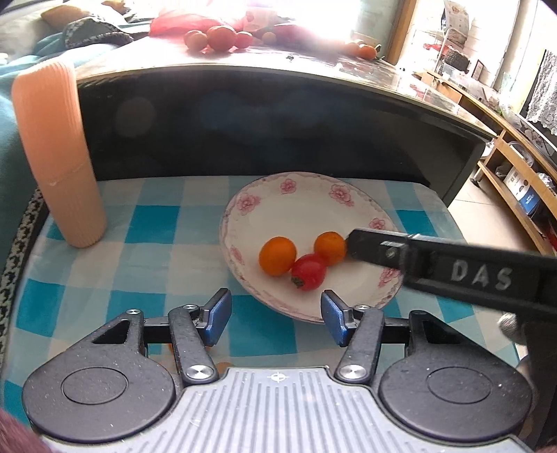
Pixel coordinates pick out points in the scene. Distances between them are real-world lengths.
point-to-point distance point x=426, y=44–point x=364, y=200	84 in
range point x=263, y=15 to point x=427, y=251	24 in
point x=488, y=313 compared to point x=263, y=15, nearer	point x=488, y=313
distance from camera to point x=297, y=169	13 in
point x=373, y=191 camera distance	14 in
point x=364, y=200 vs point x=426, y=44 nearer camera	point x=364, y=200
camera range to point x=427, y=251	3 in
